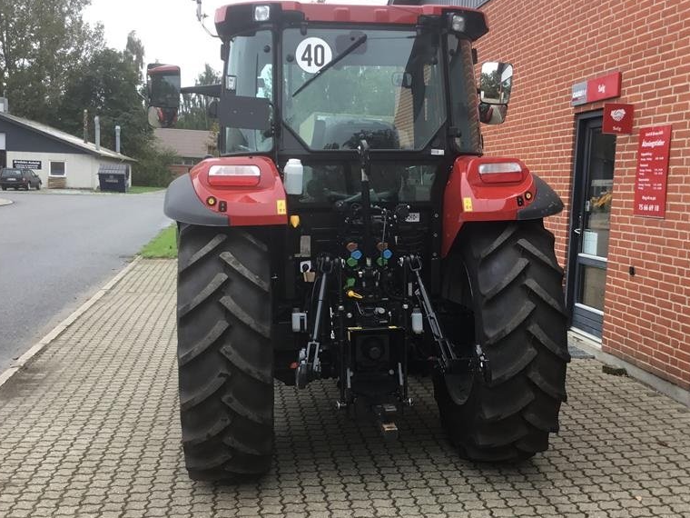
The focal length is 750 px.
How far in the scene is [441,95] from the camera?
4.43 m

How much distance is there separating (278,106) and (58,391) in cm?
322

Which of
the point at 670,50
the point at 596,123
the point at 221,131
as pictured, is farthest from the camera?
the point at 596,123

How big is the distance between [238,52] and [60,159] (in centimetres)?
5643

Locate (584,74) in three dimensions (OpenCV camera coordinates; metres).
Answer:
(2.38, -1.83, 7.34)

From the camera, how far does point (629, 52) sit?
21.2 ft

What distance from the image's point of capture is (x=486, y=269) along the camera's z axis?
400cm

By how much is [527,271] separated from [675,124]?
104 inches

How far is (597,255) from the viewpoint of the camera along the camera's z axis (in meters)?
7.35

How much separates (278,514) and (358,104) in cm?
227

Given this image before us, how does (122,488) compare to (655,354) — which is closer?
(122,488)

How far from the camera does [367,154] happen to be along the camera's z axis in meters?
4.11

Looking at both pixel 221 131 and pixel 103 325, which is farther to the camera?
pixel 103 325

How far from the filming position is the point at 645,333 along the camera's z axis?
613cm

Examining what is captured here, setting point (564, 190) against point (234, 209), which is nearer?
point (234, 209)

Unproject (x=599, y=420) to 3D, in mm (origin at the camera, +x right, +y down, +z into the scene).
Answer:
(1784, 1129, 5139)

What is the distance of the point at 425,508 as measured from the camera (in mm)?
3721

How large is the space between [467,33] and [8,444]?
3.82 metres

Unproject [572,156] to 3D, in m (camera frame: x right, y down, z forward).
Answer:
(2.35, -1.06, 7.63)

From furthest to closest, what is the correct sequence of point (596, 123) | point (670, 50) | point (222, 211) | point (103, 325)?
point (103, 325) → point (596, 123) → point (670, 50) → point (222, 211)

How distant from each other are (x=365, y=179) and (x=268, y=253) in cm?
66

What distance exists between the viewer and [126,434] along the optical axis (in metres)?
4.96

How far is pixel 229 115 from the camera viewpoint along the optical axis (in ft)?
13.7
